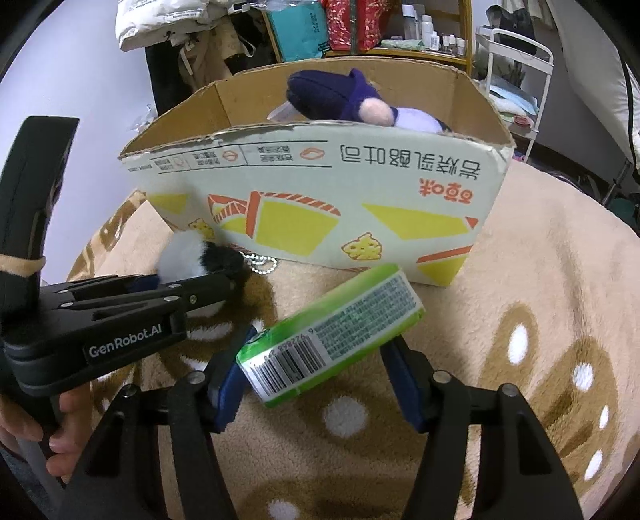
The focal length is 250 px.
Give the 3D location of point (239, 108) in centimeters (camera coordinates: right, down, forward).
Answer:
(-8.7, -17.1, 21.9)

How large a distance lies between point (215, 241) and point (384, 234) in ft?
0.450

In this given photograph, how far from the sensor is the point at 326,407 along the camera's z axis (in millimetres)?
133

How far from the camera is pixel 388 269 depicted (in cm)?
9.1

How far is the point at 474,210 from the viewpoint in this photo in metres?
0.094

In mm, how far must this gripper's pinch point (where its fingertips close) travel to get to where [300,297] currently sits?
48

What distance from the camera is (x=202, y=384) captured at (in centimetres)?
7.0

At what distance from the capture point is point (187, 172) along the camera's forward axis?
0.403ft

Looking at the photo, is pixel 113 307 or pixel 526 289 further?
pixel 526 289

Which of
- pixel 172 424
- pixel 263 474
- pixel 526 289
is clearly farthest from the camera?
pixel 526 289

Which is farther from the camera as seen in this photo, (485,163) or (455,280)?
(455,280)

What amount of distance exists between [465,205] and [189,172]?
145mm

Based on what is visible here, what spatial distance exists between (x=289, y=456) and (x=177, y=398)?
10.0 centimetres

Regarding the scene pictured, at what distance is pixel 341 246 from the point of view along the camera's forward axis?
0.148 m

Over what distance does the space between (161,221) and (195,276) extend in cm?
17.0

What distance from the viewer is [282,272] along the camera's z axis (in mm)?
184

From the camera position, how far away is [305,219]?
0.135 m

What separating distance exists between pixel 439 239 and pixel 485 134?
6.6 centimetres

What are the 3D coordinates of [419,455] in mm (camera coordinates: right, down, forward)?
(60, 113, 106)

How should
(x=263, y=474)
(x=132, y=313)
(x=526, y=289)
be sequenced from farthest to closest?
(x=526, y=289)
(x=263, y=474)
(x=132, y=313)

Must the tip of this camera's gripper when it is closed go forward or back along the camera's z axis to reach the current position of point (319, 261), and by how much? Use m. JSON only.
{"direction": "forward", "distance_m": 0.042}

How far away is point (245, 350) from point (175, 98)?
1.036 meters

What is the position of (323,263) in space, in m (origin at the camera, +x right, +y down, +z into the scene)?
(0.003, -0.002, 0.172)

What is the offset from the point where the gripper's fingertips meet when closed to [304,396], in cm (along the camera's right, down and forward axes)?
(-1.0, 4.5, 1.0)

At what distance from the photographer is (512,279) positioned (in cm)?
14.6

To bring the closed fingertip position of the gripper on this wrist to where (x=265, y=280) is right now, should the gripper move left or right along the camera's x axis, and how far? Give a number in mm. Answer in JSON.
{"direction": "left", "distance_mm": 42}

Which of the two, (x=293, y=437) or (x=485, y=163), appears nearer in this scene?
(x=485, y=163)
